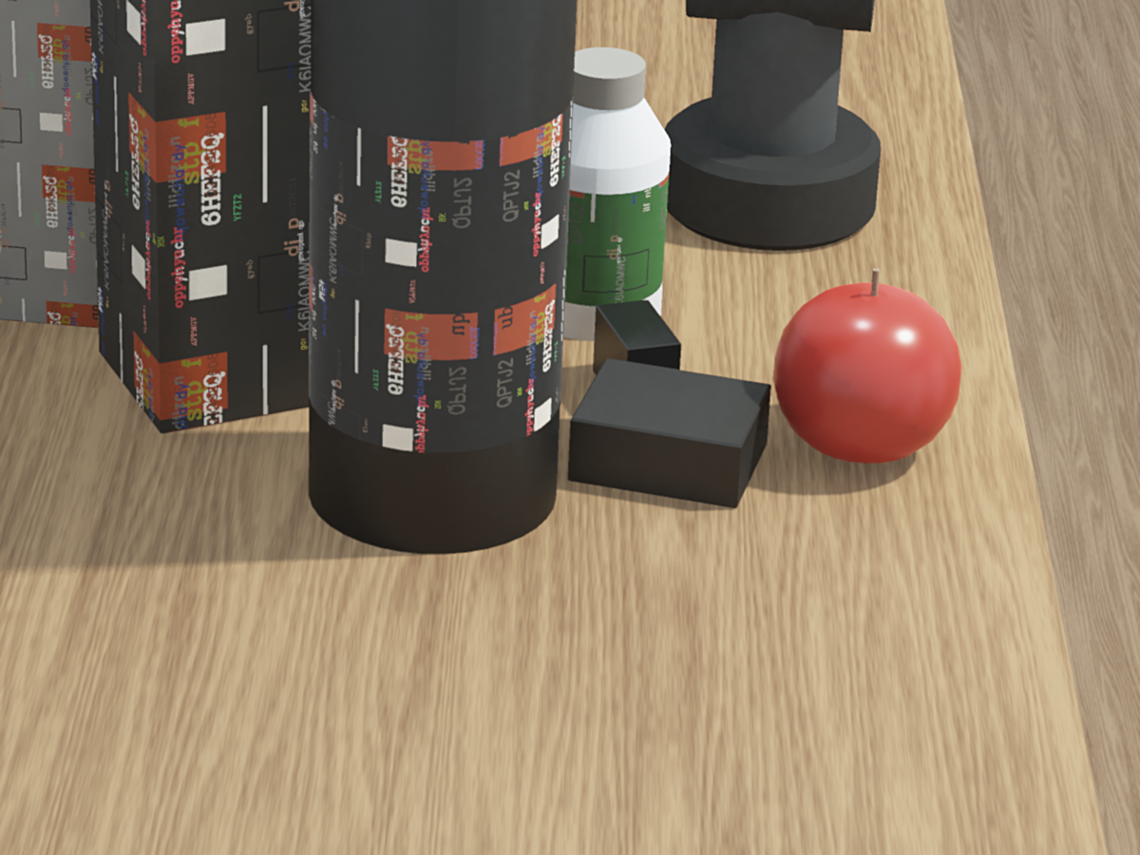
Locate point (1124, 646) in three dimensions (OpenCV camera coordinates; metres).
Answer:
(0.449, 0.177, 2.964)

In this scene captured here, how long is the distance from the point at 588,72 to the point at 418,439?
0.651 ft

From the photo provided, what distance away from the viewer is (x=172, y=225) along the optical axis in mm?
1288

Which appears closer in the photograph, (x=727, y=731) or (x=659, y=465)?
(x=727, y=731)

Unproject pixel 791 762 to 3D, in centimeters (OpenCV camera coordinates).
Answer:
(7.0, 10.6, 115.3)

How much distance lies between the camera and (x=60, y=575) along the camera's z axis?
1.237 meters

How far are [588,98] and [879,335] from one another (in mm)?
158

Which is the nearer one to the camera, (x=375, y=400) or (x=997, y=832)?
(x=997, y=832)

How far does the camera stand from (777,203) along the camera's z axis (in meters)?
1.468

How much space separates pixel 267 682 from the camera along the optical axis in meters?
1.183

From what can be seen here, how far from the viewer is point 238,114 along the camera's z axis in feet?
4.198

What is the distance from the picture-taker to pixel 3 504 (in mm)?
1277

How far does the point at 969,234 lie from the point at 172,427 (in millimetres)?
364

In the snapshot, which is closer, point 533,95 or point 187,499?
point 533,95

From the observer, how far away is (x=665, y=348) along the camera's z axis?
1.343 metres

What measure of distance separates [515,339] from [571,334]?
177 millimetres

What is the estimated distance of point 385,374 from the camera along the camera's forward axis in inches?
48.36
